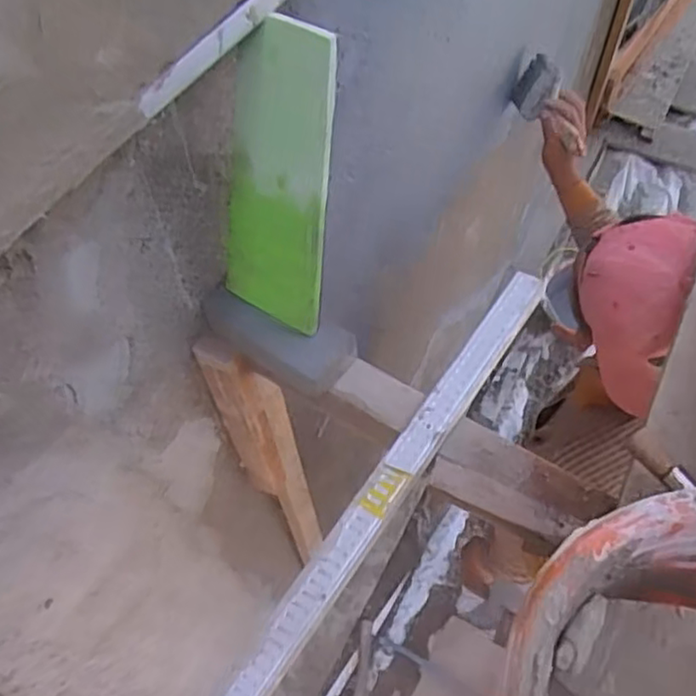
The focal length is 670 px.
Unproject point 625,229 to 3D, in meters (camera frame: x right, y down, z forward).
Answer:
(0.344, -0.147, 0.841)

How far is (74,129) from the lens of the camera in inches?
16.61

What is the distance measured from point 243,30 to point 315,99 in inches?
2.94

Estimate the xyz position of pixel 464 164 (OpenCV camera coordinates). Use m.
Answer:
(0.228, -0.362, 1.325)

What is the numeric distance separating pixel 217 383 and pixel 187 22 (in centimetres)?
43.5

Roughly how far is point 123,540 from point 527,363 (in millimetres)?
1783

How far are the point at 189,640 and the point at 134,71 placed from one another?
1154mm

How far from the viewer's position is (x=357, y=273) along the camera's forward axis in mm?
1065

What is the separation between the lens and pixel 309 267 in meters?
0.643

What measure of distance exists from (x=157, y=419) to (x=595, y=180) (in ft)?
7.641

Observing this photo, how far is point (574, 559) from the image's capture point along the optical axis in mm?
391

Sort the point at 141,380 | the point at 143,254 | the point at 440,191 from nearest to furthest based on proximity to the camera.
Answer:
the point at 143,254, the point at 141,380, the point at 440,191

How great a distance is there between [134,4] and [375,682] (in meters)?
2.126

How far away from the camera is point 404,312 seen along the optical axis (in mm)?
1400

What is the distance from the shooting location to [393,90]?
2.890 ft

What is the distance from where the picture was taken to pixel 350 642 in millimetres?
2141

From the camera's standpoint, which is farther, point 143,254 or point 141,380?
point 141,380

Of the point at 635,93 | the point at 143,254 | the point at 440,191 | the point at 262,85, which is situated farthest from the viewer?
the point at 635,93

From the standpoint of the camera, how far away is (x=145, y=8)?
0.427 meters

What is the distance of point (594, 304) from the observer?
86.0cm

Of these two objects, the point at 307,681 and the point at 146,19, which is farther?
the point at 307,681

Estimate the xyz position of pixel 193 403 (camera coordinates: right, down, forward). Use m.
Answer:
(-0.197, 0.071, 0.842)

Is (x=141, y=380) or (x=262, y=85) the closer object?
(x=262, y=85)
